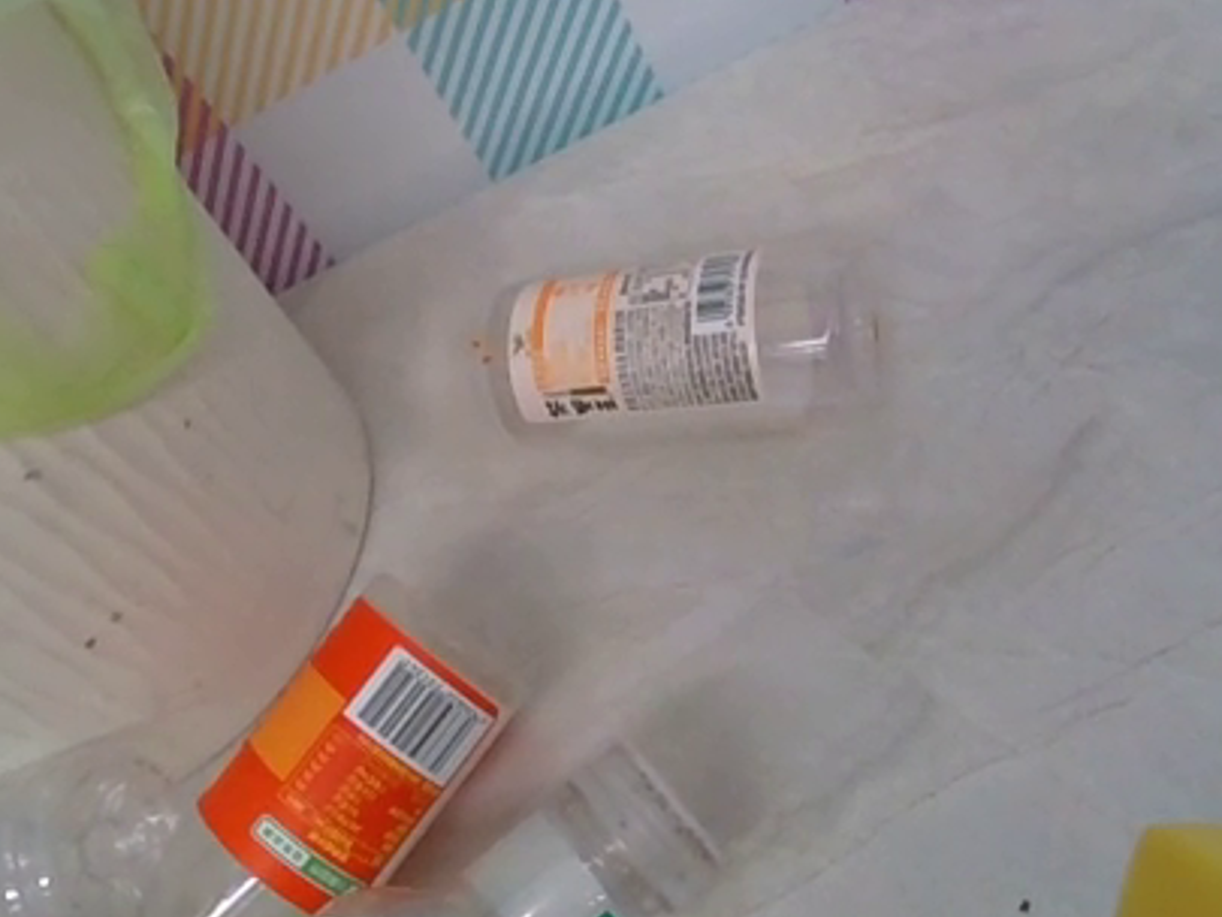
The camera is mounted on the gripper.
Query: Can you estimate how wide the orange-and-white label at (348, 767) actually is in cm?
Result: approximately 5.3 cm
Query: Quick question, how long is the orange-and-white label at (348, 767) in cm?
Result: approximately 7.5 cm
Query: how far away is the orange-and-white label at (348, 767) from the camera in this shot
Use cm.
Result: approximately 32.1 cm
